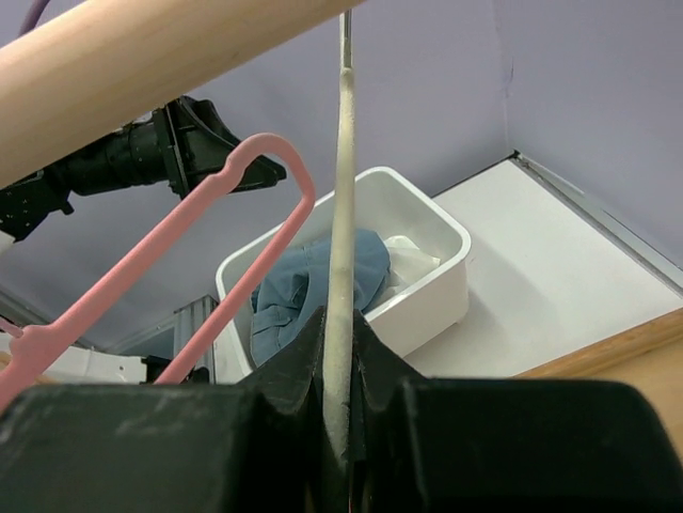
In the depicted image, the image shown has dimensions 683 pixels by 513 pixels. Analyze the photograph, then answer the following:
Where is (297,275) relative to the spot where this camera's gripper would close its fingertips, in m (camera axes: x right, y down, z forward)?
(-0.052, 0.007, 0.399)

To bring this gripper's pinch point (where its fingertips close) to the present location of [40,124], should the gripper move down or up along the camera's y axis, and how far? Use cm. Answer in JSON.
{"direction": "up", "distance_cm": 5.2}

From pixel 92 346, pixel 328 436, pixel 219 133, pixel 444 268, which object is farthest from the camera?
pixel 92 346

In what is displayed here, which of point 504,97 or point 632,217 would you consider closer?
point 632,217

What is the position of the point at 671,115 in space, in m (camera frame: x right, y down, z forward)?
(0.394, -0.165, 0.493)

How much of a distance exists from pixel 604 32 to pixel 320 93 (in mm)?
421

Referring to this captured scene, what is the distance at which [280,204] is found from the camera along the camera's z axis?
84.8 cm

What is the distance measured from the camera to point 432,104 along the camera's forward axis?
800 mm

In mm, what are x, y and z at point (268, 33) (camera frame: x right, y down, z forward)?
(-17, -54, 102)

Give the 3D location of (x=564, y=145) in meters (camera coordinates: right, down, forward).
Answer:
(0.393, -0.191, 0.730)

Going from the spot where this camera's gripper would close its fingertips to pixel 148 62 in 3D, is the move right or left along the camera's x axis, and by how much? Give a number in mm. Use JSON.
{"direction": "left", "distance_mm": 42}

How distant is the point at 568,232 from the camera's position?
0.692m

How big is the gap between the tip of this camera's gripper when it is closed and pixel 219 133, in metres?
0.356

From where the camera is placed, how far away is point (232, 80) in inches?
26.72

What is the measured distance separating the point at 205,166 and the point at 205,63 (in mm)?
293

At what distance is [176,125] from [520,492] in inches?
15.58

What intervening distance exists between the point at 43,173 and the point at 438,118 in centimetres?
66.7

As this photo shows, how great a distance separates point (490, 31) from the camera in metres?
0.740

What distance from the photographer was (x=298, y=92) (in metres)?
0.718

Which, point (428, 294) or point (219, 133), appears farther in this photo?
point (428, 294)

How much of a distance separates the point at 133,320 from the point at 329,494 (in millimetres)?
970

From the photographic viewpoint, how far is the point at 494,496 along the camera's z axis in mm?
28

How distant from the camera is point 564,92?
65.9cm

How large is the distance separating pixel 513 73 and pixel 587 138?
195 mm

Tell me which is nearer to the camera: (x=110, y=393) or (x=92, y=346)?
(x=110, y=393)

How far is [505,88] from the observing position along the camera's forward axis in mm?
815

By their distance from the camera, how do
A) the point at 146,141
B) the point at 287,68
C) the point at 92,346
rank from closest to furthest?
the point at 146,141, the point at 287,68, the point at 92,346
